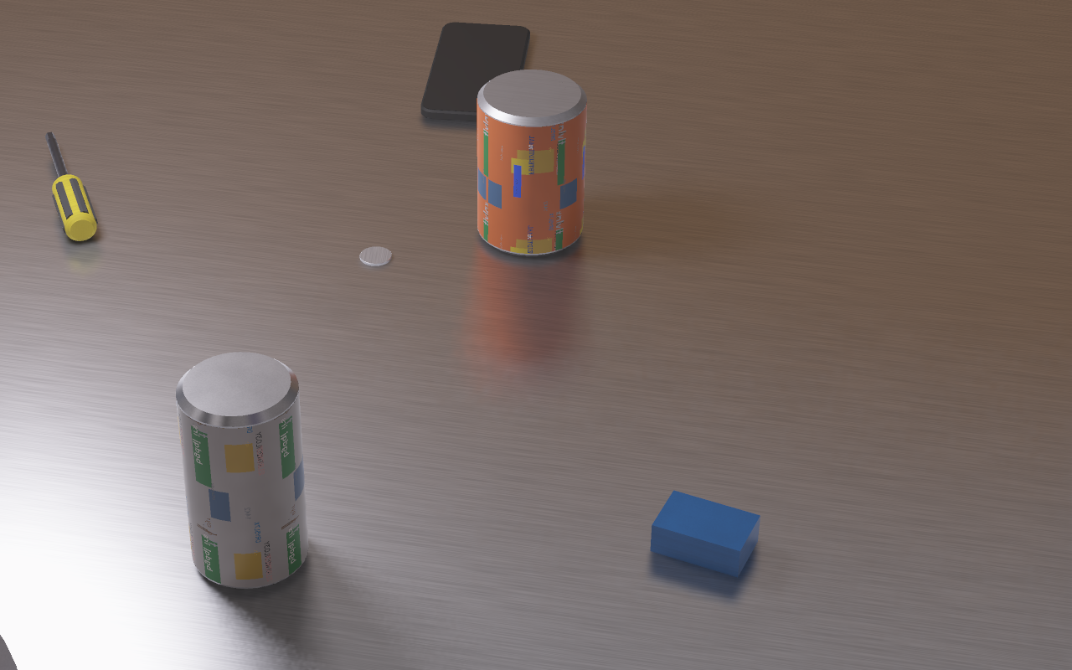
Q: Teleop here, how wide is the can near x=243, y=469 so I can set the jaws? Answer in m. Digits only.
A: 0.06
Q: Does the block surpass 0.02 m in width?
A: Yes
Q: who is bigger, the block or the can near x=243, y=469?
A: can
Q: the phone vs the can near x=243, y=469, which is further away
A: phone
